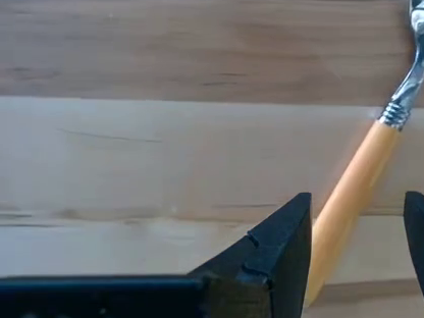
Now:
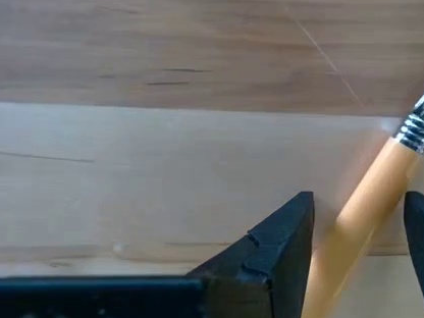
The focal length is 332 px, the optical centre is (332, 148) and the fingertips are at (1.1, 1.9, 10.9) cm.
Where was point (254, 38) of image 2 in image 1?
[275, 51]
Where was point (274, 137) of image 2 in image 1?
[289, 123]
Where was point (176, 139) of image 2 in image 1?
[216, 125]
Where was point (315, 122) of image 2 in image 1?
[319, 111]
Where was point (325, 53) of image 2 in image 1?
[326, 62]
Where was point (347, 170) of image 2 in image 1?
[343, 148]
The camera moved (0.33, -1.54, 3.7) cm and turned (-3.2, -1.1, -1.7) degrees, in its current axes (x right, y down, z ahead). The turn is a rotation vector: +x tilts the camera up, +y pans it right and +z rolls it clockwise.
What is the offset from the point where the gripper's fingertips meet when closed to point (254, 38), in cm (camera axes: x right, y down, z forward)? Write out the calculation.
In image 1: (275, 51)
Lens distortion: small
Without the rotation = (275, 51) rotated by (3.2, 1.1, 1.7) degrees = (284, 29)
Parallax in x = 284 - 254 = 30 px
Pixels from centre = 284 - 332 = -48 px
Depth = (focal length * move right - pixels from centre * move ahead) / parallax = (332 * 0.33 - (-48) * 3.7) / 30 = (109.56 - (-177.6)) / 30 = 287.16 / 30 = 9.6 cm
Right of the camera = (x - centre x) * depth / focal length = (254 - 332) * 9.6 / 332 = -2.3 cm
Down from the camera = (y - centre y) * depth / focal length = (38 - 148) * 9.6 / 332 = -3.2 cm
From the fingertips = (right, down, depth) - fingertips = (-2.3, -3.2, 9.6) - (1.1, 1.9, 10.9) = (-3.4, -5.1, -1.3) cm
Would the fingertips close on that exact spot? no
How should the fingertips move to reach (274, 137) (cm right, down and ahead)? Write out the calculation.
In image 1: (289, 123)
Lens distortion: small
Without the rotation = (289, 123) rotated by (3.2, 1.1, 1.7) degrees = (296, 103)
Parallax in y = 103 - 137 = -34 px
Pixels from centre = 103 - 148 = -45 px
Depth = (focal length * move down - pixels from centre * move ahead) / parallax = (332 * (-1.54) - (-45) * 3.7) / (-34) = (-511.28 - (-166.5)) / (-34) = -344.78 / (-34) = 10.1 cm
Right of the camera = (x - centre x) * depth / focal length = (274 - 332) * 10.1 / 332 = -1.8 cm
Down from the camera = (y - centre y) * depth / focal length = (137 - 148) * 10.1 / 332 = -0.3 cm
From the fingertips = (right, down, depth) - fingertips = (-1.8, -0.3, 10.1) - (1.1, 1.9, 10.9) = (-2.9, -2.2, -0.8) cm
Would the fingertips close on that exact spot? no
